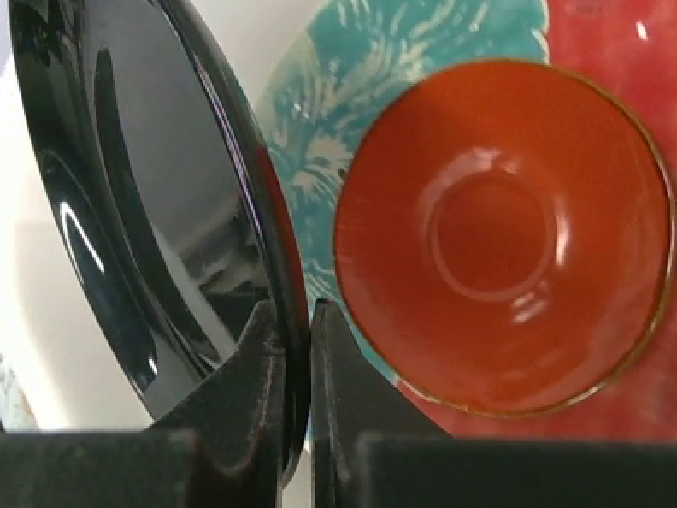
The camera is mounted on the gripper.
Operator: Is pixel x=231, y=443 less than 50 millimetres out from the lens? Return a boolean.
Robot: False
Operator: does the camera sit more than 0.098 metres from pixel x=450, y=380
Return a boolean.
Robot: True
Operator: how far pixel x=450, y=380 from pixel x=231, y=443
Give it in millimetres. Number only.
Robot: 168
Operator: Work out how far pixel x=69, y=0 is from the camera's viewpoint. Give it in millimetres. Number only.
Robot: 182
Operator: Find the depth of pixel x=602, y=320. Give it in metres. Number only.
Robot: 0.212
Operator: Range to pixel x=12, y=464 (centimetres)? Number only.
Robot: 3.3
